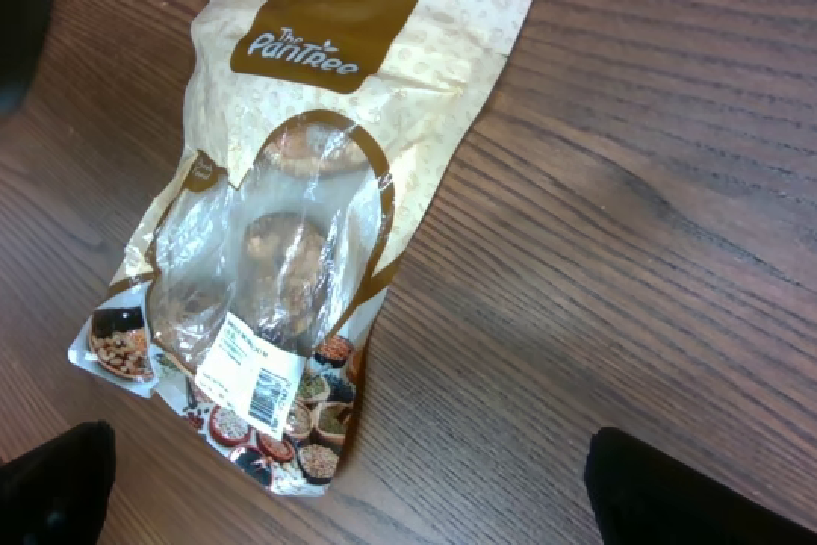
Input: From the tips of the fingers, how far is it to the white barcode label at <248, 373> in centimetres?
Output: 12.0 cm.
Input: aligned with the printed barcode at <270, 394> within 5 cm? Return a boolean.
Output: False
Input: How far left or right of the fingertips is the brown label at <316, 43> in centimetres?
Output: 1.7 cm to the left.
Input: How far in front of the tool tip does the brown label at <316, 43> sit along the tool axis, ignoring sideways offset in centimetres?
Output: 15.4 cm.
Input: The gripper should point straight at the snack bag at <339, 88>. How far must it move in each in-plane direction in centimetres?
Output: 0.6 cm to the left and 5.6 cm up.
Input: how far in front of the tool tip is the printed barcode at <270, 394>, along the approach
[centimetres]
Output: 9.1 cm.
Input: The snack bag at <339, 88> — depth in centimetres?
Output: 18.9 cm.
